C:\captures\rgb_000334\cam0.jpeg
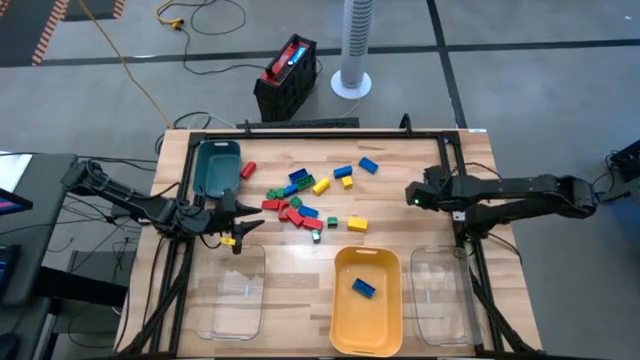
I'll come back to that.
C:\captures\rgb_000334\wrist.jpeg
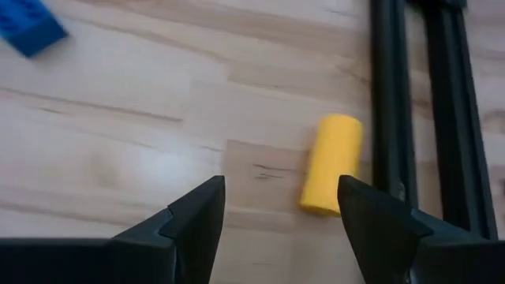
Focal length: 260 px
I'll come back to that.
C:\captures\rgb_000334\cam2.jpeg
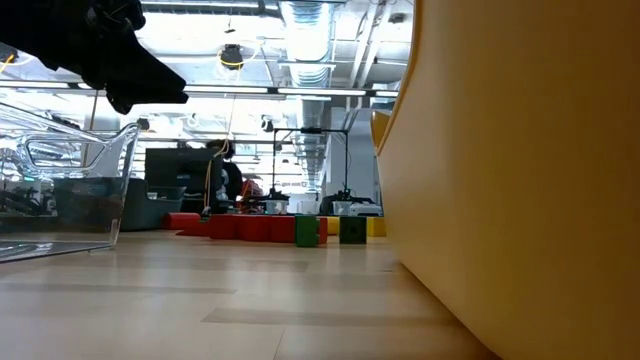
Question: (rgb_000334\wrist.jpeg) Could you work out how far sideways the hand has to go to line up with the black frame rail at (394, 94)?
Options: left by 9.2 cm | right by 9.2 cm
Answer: right by 9.2 cm

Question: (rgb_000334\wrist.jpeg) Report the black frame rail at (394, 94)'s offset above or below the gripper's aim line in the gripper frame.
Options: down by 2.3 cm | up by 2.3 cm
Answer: up by 2.3 cm

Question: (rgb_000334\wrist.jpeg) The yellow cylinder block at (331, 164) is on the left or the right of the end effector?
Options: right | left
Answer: right

